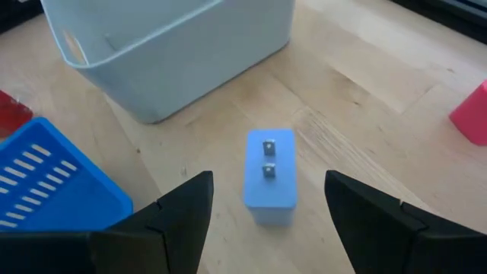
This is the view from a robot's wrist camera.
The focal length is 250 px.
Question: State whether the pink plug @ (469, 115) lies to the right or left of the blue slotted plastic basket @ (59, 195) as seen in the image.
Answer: right

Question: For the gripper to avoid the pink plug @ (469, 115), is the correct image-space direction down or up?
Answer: down

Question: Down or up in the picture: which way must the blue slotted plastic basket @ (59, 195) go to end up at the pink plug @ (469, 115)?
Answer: up

